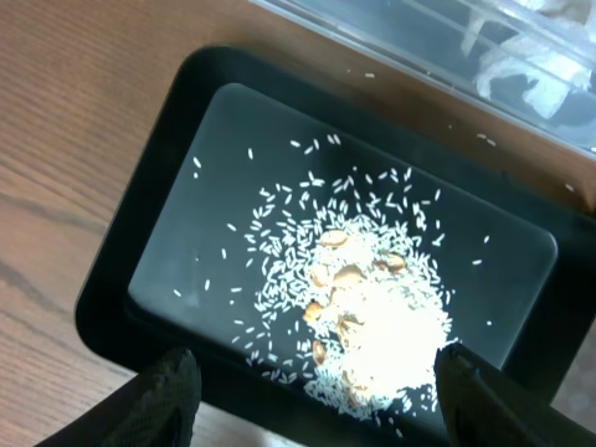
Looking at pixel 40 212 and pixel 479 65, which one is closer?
pixel 479 65

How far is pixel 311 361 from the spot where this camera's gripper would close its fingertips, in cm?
17.9

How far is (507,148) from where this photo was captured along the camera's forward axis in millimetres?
256

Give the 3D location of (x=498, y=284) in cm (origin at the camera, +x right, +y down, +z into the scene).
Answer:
(13.2, 4.1, 26.0)

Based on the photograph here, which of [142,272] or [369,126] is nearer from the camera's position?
[369,126]

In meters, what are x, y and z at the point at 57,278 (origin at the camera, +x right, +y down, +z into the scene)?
(-0.156, 0.036, 0.267)

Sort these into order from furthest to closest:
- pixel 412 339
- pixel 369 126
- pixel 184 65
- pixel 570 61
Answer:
pixel 412 339
pixel 369 126
pixel 184 65
pixel 570 61

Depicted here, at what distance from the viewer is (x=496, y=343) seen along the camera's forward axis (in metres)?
0.263

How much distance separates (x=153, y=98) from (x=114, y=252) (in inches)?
3.92

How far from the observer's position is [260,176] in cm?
25.8

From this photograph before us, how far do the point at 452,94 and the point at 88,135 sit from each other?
9.21 inches

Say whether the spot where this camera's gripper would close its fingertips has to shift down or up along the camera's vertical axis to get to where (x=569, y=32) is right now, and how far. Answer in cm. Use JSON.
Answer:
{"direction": "up", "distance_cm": 10.6}

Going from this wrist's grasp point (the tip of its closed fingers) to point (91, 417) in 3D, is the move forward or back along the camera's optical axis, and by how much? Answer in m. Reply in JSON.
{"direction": "back", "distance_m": 0.032}

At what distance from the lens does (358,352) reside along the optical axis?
26.2cm

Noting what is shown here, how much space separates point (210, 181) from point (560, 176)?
22.7 centimetres

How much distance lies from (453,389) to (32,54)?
30.1 centimetres

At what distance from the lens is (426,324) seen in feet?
0.857

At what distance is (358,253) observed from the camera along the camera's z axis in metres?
0.259

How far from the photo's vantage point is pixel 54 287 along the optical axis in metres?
0.268

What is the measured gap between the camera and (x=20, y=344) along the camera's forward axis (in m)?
0.270

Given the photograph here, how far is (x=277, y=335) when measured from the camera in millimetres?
264

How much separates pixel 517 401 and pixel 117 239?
0.724 feet

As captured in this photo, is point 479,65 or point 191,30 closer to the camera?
point 479,65

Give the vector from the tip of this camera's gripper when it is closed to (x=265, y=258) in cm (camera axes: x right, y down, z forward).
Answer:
(-2.4, -1.1, 16.5)

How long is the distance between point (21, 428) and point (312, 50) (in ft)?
1.032

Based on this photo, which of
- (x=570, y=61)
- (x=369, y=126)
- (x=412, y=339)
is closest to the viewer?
(x=570, y=61)

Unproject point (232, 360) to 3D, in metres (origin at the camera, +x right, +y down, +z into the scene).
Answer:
(-0.043, 0.090, 0.266)
